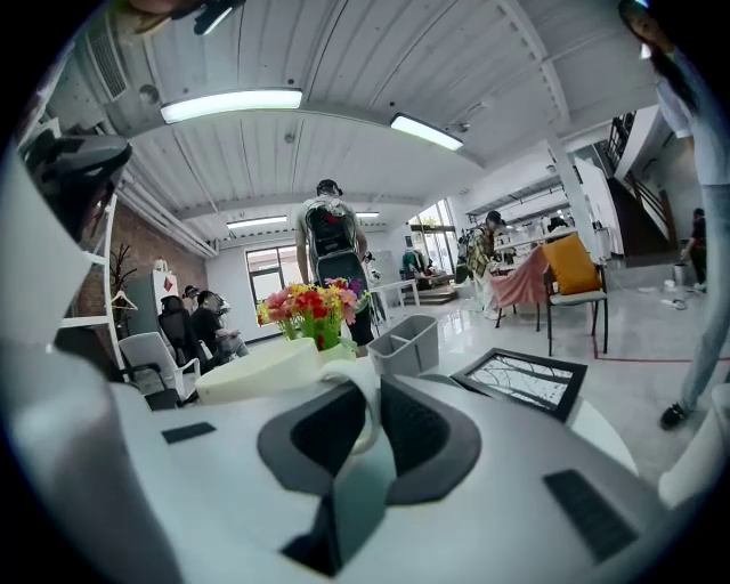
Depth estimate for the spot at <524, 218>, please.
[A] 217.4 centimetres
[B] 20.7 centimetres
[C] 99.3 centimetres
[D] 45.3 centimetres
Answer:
A
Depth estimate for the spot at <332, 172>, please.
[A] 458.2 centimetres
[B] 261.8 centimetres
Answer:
B
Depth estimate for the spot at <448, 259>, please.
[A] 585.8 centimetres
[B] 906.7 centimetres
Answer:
A
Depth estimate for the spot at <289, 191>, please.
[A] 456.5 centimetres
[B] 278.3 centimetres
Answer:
B
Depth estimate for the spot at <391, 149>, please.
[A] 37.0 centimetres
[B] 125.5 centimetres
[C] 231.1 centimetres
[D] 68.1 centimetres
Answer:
C
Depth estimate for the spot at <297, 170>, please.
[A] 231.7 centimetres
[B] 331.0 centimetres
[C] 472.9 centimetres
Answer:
A
